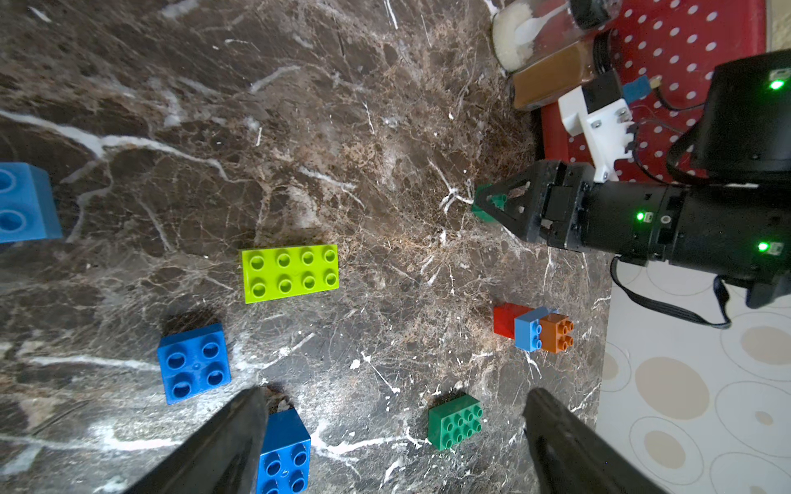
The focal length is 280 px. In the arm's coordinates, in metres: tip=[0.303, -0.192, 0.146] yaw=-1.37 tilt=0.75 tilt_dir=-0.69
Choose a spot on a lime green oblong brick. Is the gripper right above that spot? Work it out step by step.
Lime green oblong brick: pixel (290, 272)
Going straight down, the gripper lands at: (282, 315)
Error right in the picture ≈ -0.001 m
Error up in the picture ≈ 0.032 m
Picture right, in the arm's axes = (cos(yaw), sin(yaw)) = (cos(-1.37), sin(-1.37)) = (0.199, -0.980)
Picture up, in the arm's axes = (-sin(yaw), cos(yaw)) = (0.980, 0.199)
Move = error right × picture right + error up × picture up = -0.001 × (0.199, -0.980) + 0.032 × (0.980, 0.199) = (0.031, 0.007) m
Goal = tip + move = (0.303, -0.192) + (0.031, 0.007) = (0.334, -0.185) m
Length of the move = √(0.031² + 0.007²) = 0.032 m
Lined up (within 0.02 m)? 0.032 ≥ 0.02, so no
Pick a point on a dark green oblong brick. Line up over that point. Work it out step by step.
Dark green oblong brick: pixel (454, 422)
Going straight down, the gripper lands at: (282, 315)
Error right in the picture ≈ 0.168 m
Error up in the picture ≈ -0.128 m
Picture right, in the arm's axes = (cos(yaw), sin(yaw)) = (cos(-1.37), sin(-1.37)) = (0.199, -0.980)
Picture up, in the arm's axes = (-sin(yaw), cos(yaw)) = (0.980, 0.199)
Move = error right × picture right + error up × picture up = 0.168 × (0.199, -0.980) + (-0.128) × (0.980, 0.199) = (-0.092, -0.190) m
Goal = tip + move = (0.303, -0.192) + (-0.092, -0.190) = (0.211, -0.382) m
Length of the move = √((-0.092)² + (-0.190)²) = 0.211 m
Lined up to begin with (within 0.02 m)? 0.211 ≥ 0.02, so no
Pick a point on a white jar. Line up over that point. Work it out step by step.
White jar: pixel (513, 38)
Going straight down, the gripper lands at: (282, 315)
Error right in the picture ≈ 0.253 m
Error up in the picture ≈ 0.271 m
Picture right, in the arm's axes = (cos(yaw), sin(yaw)) = (cos(-1.37), sin(-1.37)) = (0.199, -0.980)
Picture up, in the arm's axes = (-sin(yaw), cos(yaw)) = (0.980, 0.199)
Move = error right × picture right + error up × picture up = 0.253 × (0.199, -0.980) + 0.271 × (0.980, 0.199) = (0.316, -0.194) m
Goal = tip + move = (0.303, -0.192) + (0.316, -0.194) = (0.619, -0.386) m
Length of the move = √(0.316² + (-0.194)²) = 0.371 m
Lined up to begin with (within 0.02 m)? 0.371 ≥ 0.02, so no
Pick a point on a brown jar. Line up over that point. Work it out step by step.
Brown jar: pixel (551, 77)
Going straight down, the gripper lands at: (282, 315)
Error right in the picture ≈ 0.284 m
Error up in the picture ≈ 0.227 m
Picture right, in the arm's axes = (cos(yaw), sin(yaw)) = (cos(-1.37), sin(-1.37)) = (0.199, -0.980)
Picture up, in the arm's axes = (-sin(yaw), cos(yaw)) = (0.980, 0.199)
Move = error right × picture right + error up × picture up = 0.284 × (0.199, -0.980) + 0.227 × (0.980, 0.199) = (0.279, -0.233) m
Goal = tip + move = (0.303, -0.192) + (0.279, -0.233) = (0.582, -0.425) m
Length of the move = √(0.279² + (-0.233)²) = 0.363 m
Lined up to begin with (within 0.02 m)? 0.363 ≥ 0.02, so no
